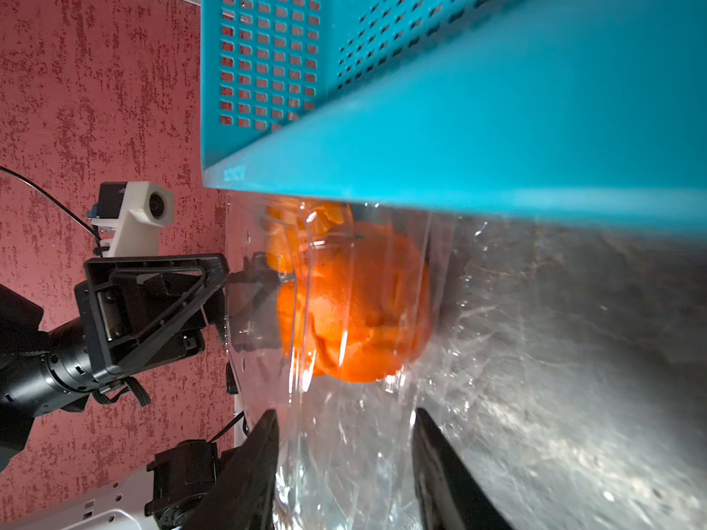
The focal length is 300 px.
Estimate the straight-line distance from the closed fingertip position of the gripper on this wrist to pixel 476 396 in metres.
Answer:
0.09

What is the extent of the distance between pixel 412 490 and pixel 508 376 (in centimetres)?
10.6

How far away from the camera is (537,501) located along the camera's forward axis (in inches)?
5.02

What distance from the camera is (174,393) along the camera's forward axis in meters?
0.67

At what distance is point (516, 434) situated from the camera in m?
0.13

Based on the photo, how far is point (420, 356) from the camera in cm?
18.1

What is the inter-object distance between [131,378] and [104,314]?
0.10 meters

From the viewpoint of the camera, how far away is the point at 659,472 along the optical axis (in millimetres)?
96

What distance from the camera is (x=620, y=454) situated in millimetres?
104

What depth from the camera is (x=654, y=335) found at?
0.315 feet

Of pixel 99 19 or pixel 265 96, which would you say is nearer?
pixel 265 96

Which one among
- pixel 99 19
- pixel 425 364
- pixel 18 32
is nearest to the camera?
pixel 425 364

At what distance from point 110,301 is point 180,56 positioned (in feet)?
2.02

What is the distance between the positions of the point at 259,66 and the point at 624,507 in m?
0.33

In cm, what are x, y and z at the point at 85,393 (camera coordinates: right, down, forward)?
(-22.2, 9.9, 23.7)

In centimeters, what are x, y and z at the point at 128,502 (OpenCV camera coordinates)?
(-27.3, 26.8, 35.1)

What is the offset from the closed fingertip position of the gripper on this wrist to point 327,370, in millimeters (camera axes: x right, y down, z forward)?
(-10, 2, 59)

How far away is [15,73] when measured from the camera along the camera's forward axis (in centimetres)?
45.7

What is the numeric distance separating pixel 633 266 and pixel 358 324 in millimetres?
103

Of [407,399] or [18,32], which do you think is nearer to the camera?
[407,399]

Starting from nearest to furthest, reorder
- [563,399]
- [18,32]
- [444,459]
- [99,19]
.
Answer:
1. [444,459]
2. [563,399]
3. [18,32]
4. [99,19]

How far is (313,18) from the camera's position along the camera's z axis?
25.9cm

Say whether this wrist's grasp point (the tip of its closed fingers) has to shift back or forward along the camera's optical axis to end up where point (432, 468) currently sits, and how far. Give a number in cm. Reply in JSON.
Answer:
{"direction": "back", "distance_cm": 2.1}

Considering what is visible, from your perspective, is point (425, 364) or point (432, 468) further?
point (425, 364)

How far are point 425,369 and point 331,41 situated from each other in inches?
10.25

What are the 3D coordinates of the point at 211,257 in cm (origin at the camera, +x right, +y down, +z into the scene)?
(-9.3, -0.5, 19.0)

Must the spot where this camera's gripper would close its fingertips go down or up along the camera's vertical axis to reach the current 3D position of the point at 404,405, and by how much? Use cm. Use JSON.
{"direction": "down", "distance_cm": 3.6}
